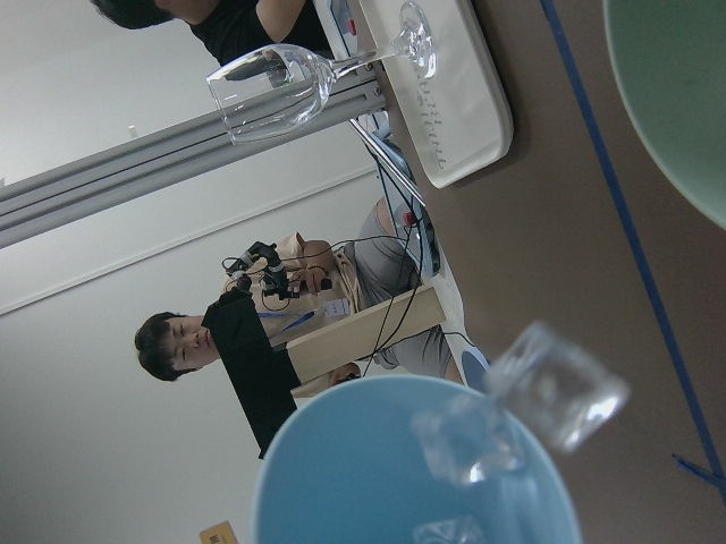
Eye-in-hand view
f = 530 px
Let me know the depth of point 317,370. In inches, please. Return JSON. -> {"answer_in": 50}
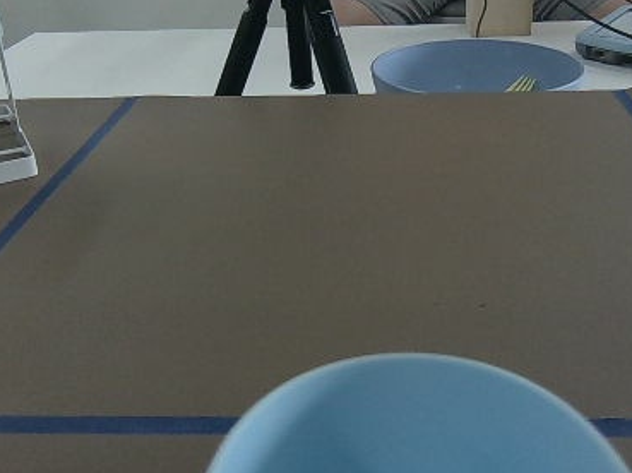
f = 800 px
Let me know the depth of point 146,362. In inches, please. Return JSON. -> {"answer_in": 14}
